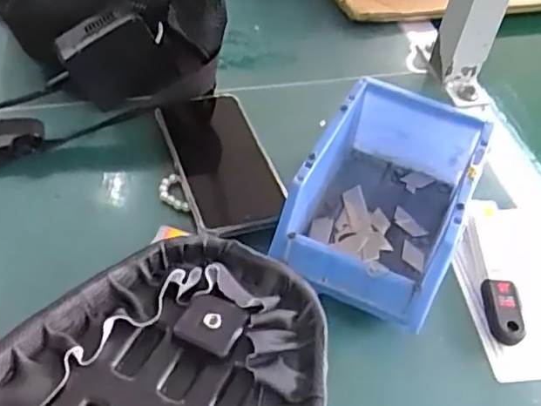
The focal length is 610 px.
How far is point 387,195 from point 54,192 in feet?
0.933

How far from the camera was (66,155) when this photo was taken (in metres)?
0.539

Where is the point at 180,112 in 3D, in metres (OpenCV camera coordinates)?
(-0.099, -0.099, 0.678)

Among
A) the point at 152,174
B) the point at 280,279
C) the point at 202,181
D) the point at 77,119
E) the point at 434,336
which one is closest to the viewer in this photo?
the point at 280,279

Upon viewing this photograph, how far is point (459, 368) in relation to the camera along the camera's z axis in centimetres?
43.5

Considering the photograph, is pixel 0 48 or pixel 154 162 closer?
pixel 154 162

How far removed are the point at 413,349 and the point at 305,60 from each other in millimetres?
389

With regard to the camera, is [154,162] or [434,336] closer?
[434,336]

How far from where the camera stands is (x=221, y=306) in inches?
14.17

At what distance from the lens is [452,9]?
0.632 m

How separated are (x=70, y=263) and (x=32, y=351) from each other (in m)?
0.186

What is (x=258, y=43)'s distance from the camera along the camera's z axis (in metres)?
0.710

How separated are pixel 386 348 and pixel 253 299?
0.450 feet

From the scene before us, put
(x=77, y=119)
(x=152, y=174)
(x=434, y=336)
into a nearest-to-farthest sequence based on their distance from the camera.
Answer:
(x=434, y=336) → (x=152, y=174) → (x=77, y=119)

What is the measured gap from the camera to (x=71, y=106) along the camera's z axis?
1.924 ft

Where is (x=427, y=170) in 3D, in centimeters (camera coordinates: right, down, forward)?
(14.4, -3.0, 56.2)

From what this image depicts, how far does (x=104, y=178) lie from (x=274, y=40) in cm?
29.1

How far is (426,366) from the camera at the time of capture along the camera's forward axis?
0.437 metres

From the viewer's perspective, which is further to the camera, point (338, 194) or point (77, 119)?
point (77, 119)

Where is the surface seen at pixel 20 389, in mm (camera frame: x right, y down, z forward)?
(-127, 95, 313)

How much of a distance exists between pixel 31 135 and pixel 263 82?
241 millimetres

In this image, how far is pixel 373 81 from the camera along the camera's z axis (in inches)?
21.10

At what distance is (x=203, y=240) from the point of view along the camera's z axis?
391mm
